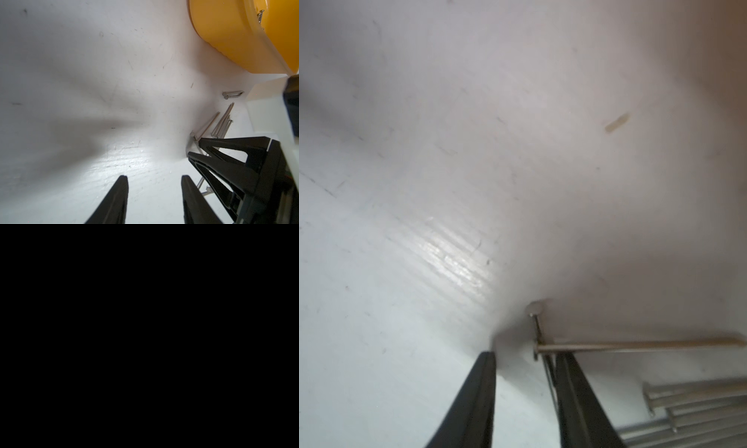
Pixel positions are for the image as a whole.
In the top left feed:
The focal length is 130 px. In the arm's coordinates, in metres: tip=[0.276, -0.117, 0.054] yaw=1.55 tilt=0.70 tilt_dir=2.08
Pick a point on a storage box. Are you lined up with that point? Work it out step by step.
Storage box: at (230, 38)
Where the gripper would land, going straight down: (132, 157)
Gap right in the picture ≈ 0.101 m
Gap up in the picture ≈ 0.116 m
Picture right, in the arm's axes = (cos(yaw), sin(yaw)) = (cos(1.55), sin(1.55)) = (0.021, 1.000)
Picture up, in the arm's axes = (-sin(yaw), cos(yaw)) = (-1.000, 0.021)
Move = gap right · picture right + gap up · picture up = 0.101 · (0.021, 1.000) + 0.116 · (-1.000, 0.021) = (-0.114, 0.103) m
Target = tip + move = (0.276, -0.117) + (-0.114, 0.103) = (0.162, -0.014) m
Distance to move = √((-0.114)² + 0.103²) = 0.154 m
Lined up (within 0.02 m)? 0.154 ≥ 0.02, so no
